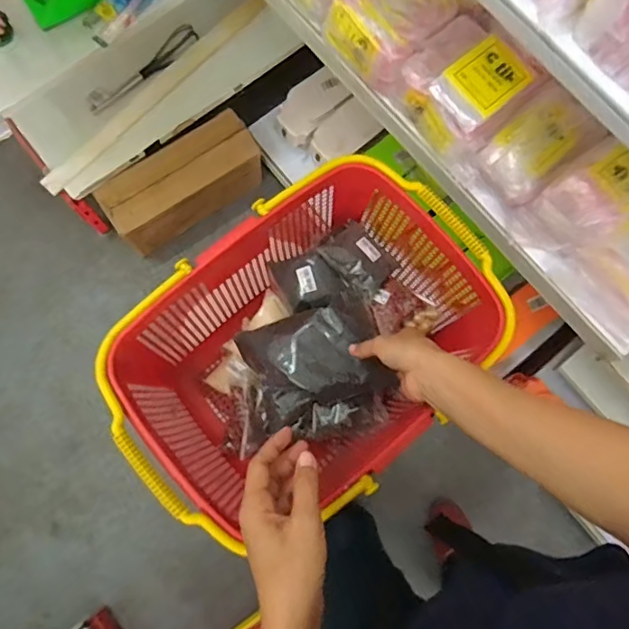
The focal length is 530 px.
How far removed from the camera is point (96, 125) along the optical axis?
1.314m

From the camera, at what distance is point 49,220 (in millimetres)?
1430

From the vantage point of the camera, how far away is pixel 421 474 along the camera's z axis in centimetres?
127.6

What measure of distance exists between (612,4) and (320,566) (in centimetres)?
54.9

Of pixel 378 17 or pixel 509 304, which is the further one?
pixel 378 17

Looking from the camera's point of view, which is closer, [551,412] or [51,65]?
[551,412]

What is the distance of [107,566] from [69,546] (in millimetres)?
107

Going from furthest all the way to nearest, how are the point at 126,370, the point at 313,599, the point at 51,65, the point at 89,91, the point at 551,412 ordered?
the point at 89,91, the point at 51,65, the point at 126,370, the point at 551,412, the point at 313,599

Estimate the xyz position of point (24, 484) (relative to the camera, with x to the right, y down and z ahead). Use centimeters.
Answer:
(-74.1, 43.6, 135.4)

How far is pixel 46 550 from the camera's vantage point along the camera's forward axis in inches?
51.95

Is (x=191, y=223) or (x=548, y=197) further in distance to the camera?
(x=191, y=223)

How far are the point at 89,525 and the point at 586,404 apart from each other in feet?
4.093

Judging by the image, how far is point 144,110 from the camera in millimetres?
1289

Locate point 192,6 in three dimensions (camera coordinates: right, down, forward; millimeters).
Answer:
(-294, -738, 1270)

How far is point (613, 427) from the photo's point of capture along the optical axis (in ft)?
1.319

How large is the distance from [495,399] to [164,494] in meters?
0.329

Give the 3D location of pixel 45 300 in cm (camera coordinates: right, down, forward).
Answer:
(-72.7, -3.8, 143.2)

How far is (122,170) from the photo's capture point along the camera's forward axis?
1.270 m

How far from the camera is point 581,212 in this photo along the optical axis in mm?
719

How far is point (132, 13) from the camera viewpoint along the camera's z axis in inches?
42.47

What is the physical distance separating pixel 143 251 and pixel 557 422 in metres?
1.185

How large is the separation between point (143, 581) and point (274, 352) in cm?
97.1

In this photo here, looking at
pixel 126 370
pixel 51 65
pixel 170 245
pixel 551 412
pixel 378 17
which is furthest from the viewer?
pixel 170 245
